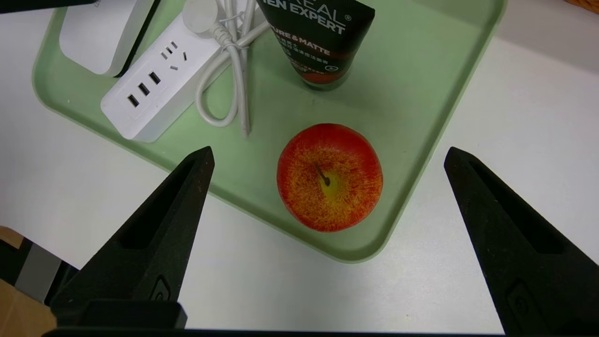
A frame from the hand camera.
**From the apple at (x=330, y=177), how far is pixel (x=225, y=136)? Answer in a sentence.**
Measured point to point, the apple at (x=330, y=177) and pixel (x=225, y=136) are 4.9 inches apart.

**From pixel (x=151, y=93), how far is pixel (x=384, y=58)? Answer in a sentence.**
Measured point to point, pixel (x=151, y=93) and pixel (x=384, y=58) are 8.0 inches apart.

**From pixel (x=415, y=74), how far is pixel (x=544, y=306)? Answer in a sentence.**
Measured point to point, pixel (x=415, y=74) and pixel (x=544, y=306) are 8.8 inches apart.

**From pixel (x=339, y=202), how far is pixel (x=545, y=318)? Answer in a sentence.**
Measured point to point, pixel (x=339, y=202) and pixel (x=545, y=318) are 5.5 inches apart.

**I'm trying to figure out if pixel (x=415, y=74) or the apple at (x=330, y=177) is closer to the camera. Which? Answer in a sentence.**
Weighing pixel (x=415, y=74) against the apple at (x=330, y=177) for camera distance, the nearer is the apple at (x=330, y=177).

